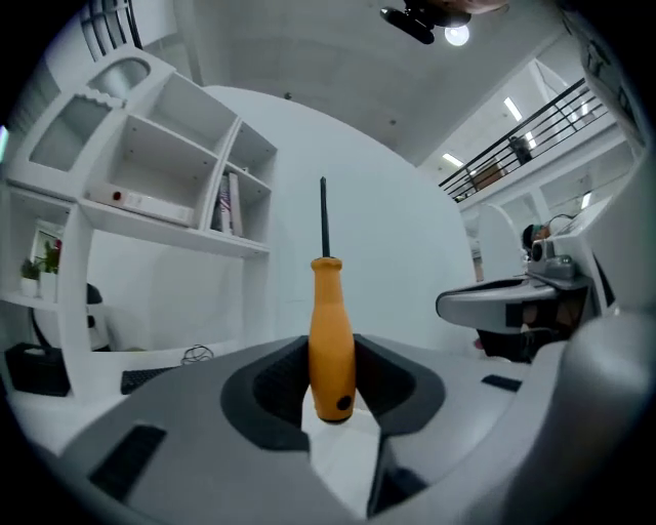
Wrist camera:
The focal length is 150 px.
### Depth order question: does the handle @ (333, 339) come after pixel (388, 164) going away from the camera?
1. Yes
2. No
2

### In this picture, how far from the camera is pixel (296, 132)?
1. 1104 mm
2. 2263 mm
1

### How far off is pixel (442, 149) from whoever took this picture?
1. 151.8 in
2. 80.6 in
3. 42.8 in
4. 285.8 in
1

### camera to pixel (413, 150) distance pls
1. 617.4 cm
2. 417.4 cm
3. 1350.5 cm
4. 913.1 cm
2

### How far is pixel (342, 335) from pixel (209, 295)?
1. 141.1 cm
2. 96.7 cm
2

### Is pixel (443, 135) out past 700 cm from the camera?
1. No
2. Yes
1

